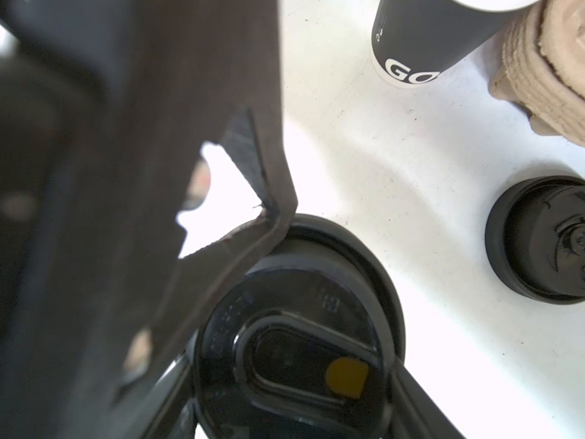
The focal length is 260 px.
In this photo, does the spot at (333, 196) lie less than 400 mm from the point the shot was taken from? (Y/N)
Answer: Y
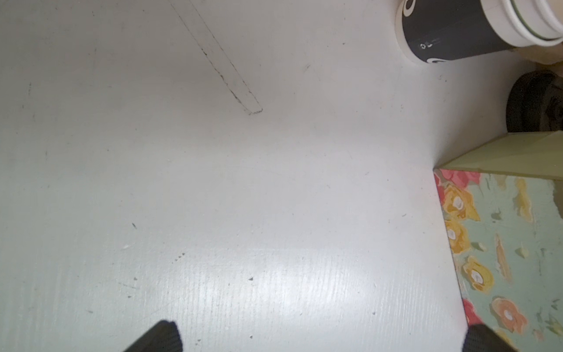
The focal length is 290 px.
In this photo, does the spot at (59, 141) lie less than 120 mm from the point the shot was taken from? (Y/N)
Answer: N
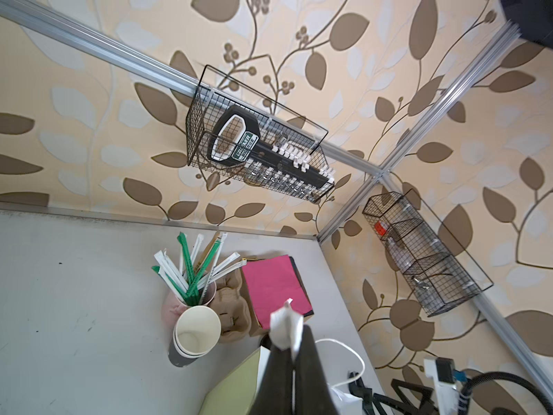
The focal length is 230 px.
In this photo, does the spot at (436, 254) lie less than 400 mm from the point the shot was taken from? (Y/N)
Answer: N
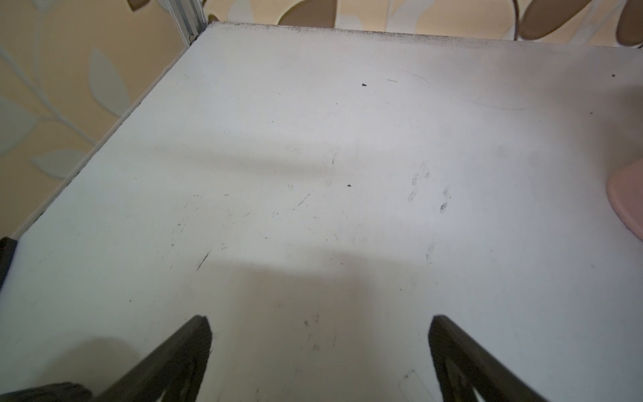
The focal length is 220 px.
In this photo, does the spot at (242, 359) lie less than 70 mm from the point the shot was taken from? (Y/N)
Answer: N
